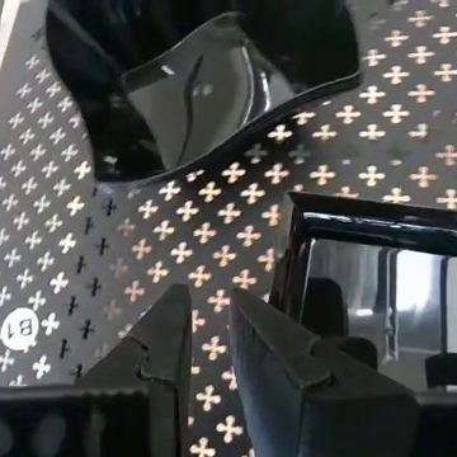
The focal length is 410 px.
What lateral offset do the fingertips have to make up to be aligned with the glossy square mini plate @ x=401, y=286? [millimeters] Format: JSON Positive means right. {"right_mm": 58}
I want to touch the wavy-rimmed plate @ x=198, y=89. How should I move, in my own frame? [millimeters] Format: JSON Use signs: + is right and up and forward. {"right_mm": -2, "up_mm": 53, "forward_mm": 75}
Does the TCP fall short of the glossy square mini plate @ x=401, y=286 after 30 mm along its heading? Format: JSON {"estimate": false}
